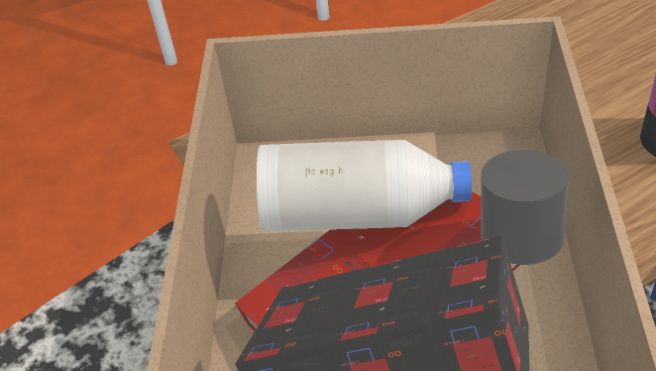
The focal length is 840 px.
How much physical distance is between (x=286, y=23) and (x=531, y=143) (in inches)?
52.66

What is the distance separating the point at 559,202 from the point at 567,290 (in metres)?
0.134

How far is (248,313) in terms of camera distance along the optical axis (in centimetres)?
62.5

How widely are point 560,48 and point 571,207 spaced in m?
0.129

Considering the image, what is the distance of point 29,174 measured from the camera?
1734 millimetres

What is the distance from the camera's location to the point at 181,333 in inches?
21.82

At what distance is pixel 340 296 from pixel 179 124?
53.30 inches

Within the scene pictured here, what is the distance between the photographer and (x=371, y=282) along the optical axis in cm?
50.6

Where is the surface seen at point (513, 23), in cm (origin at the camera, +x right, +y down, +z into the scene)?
(15.5, -13.6, 70.1)

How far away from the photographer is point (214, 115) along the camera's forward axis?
0.703m

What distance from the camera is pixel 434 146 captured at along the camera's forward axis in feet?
2.544

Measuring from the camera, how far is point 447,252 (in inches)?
20.08

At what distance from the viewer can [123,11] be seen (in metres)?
2.122

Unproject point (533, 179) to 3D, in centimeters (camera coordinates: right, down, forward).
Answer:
(13.5, -0.4, 54.9)

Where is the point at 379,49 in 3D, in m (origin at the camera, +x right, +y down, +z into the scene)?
(0.044, -0.117, 0.720)

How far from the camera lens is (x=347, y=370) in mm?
446
